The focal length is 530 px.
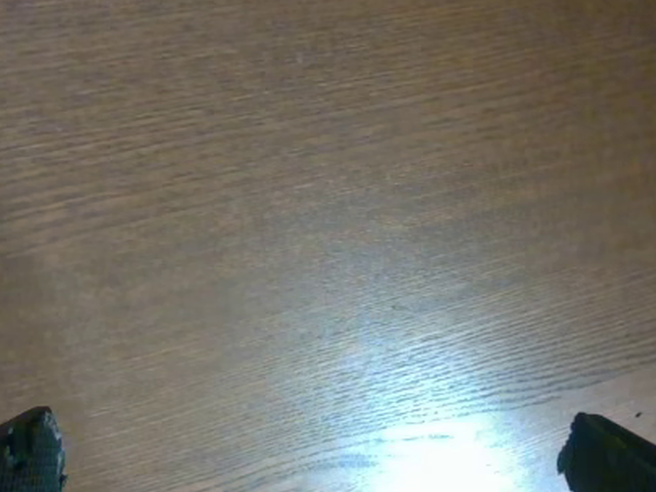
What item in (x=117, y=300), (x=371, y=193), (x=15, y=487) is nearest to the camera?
(x=15, y=487)

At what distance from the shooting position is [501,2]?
0.902 ft

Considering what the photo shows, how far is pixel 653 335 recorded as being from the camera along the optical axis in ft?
1.145

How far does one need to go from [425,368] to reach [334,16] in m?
0.195

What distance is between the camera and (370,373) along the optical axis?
0.965 feet

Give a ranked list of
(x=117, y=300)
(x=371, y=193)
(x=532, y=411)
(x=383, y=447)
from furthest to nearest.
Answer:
(x=532, y=411), (x=383, y=447), (x=371, y=193), (x=117, y=300)

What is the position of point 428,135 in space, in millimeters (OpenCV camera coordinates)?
(53, -58, 277)

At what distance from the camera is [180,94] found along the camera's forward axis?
0.239m

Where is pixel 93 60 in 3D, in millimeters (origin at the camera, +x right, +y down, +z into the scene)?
(-103, -81, 226)

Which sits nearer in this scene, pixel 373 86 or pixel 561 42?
pixel 373 86

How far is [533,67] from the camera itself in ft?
0.943

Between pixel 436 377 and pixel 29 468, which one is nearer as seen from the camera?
pixel 29 468

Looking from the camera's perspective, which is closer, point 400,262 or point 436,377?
point 400,262

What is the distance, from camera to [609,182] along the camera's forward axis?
316mm

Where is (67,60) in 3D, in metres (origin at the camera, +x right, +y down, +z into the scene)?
(-0.113, -0.081, 0.223)

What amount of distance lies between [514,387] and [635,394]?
0.097 m

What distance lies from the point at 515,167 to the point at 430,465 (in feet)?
0.600

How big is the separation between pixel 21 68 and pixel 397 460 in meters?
0.281

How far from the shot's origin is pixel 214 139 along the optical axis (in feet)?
0.810

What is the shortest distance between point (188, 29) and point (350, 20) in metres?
0.077

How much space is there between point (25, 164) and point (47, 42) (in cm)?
5.3

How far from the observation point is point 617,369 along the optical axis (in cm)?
34.6

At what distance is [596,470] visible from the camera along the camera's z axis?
0.086 meters
